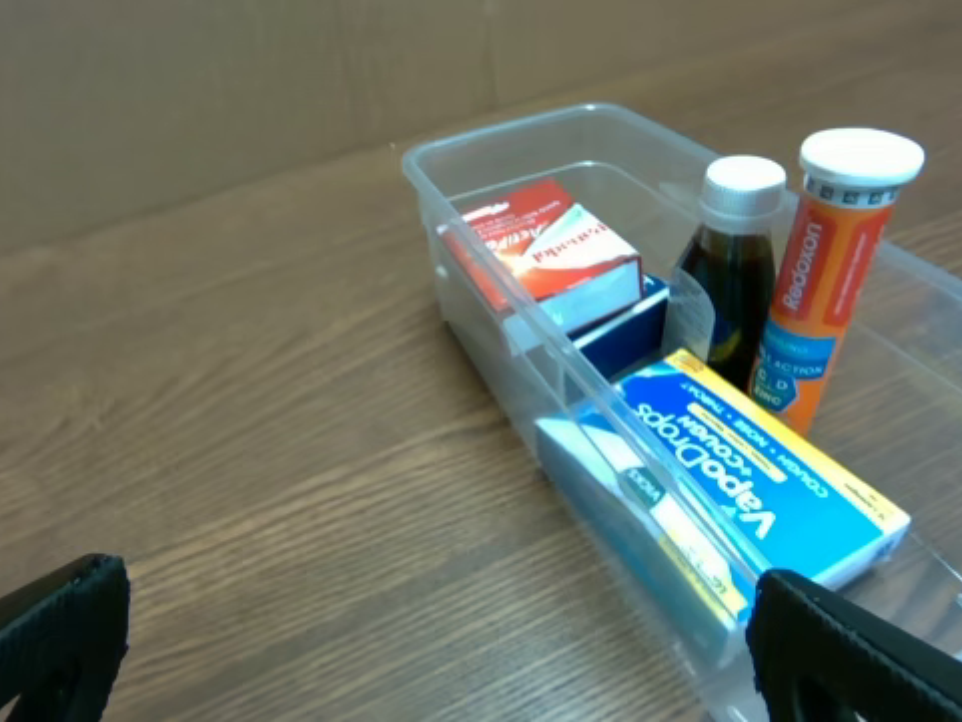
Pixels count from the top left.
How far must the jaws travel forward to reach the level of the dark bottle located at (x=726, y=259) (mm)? roughly 186 millimeters
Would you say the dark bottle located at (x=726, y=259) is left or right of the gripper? right
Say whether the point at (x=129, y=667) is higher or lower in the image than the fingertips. lower
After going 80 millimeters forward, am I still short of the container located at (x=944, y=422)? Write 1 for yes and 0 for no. 1
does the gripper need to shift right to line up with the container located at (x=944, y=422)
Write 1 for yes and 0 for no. 1
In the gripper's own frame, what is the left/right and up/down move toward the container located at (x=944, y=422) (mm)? 191 millimeters right and 54 millimeters down
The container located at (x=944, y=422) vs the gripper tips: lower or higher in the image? higher
